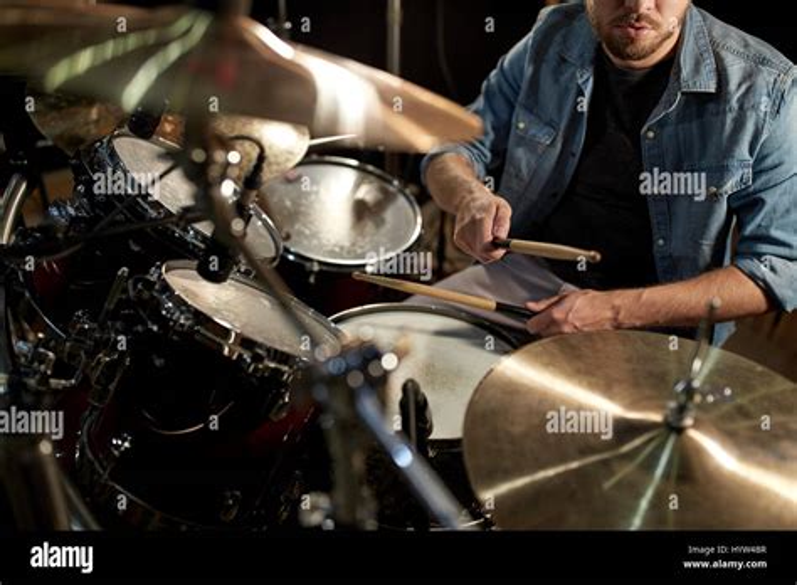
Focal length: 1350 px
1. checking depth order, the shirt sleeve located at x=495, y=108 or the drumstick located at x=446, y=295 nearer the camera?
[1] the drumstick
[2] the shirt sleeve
1
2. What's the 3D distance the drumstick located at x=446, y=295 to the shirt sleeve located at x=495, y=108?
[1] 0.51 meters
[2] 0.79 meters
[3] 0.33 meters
1
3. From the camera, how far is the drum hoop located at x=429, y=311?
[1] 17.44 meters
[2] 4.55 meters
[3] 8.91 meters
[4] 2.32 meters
4
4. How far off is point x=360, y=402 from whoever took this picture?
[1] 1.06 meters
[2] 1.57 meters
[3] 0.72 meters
2
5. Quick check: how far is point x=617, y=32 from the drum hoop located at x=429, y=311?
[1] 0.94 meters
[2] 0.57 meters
2
